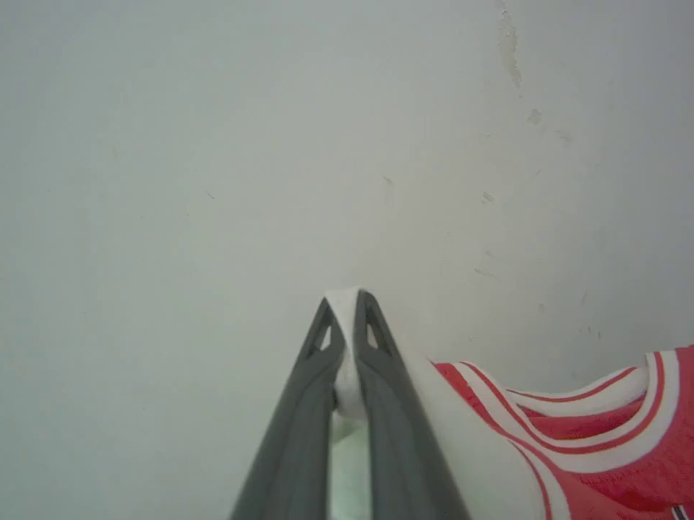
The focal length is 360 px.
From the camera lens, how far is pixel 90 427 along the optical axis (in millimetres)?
484

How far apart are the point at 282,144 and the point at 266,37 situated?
0.106 meters

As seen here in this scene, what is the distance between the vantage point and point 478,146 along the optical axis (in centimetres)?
38.7

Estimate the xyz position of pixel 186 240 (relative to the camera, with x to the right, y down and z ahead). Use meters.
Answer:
(-0.179, -0.022, 0.407)

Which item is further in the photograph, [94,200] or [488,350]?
[488,350]

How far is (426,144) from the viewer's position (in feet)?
1.263

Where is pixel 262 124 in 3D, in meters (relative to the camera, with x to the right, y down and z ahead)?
(-0.088, -0.142, 0.375)

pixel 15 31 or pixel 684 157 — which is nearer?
pixel 15 31

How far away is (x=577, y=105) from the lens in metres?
0.378

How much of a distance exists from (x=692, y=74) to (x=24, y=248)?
778 millimetres

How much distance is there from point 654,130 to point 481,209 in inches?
8.65

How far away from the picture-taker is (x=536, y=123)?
382 millimetres

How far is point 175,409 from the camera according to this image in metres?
0.479

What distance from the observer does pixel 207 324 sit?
0.441 meters

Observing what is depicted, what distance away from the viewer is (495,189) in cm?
40.1

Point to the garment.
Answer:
[622,448]

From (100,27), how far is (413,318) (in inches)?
16.87

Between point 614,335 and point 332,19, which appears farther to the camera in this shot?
point 614,335
